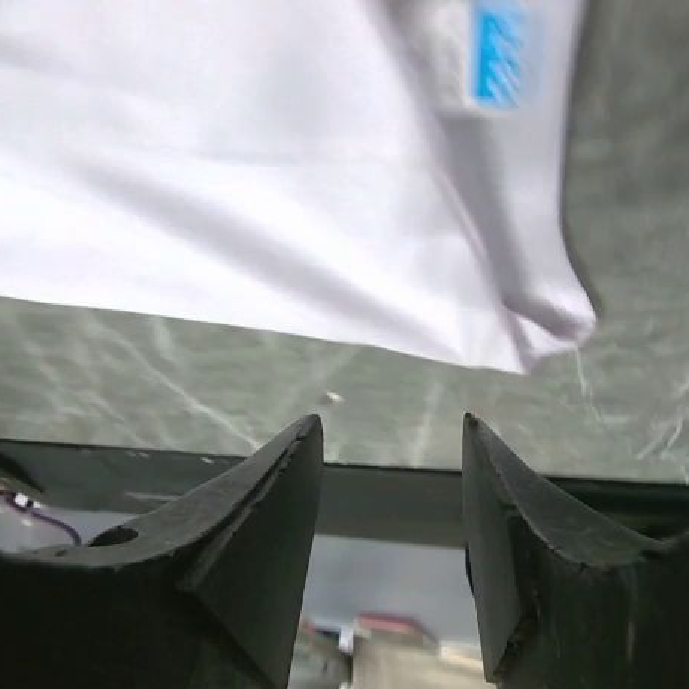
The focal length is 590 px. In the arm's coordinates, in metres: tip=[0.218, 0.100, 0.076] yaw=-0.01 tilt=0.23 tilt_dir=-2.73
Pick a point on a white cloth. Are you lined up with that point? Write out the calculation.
White cloth: at (241, 163)
Going straight down, the gripper lands at: (438, 244)
Gap right in the picture ≈ -0.060 m
Gap up in the picture ≈ 0.022 m
Picture right, in the arm's axes = (cos(yaw), sin(yaw)) = (cos(-0.01), sin(-0.01)) = (1.000, -0.010)
Picture up, in the arm's axes = (-sin(yaw), cos(yaw)) = (0.010, 1.000)
Move = gap right × picture right + gap up × picture up = -0.060 × (1.000, -0.010) + 0.022 × (0.010, 1.000) = (-0.060, 0.023) m
New position = tip + move = (0.218, 0.100) + (-0.060, 0.023) = (0.158, 0.123) m
Length of the move = √((-0.060)² + 0.023²) = 0.064 m
Lined up (within 0.02 m)? 0.064 ≥ 0.02, so no
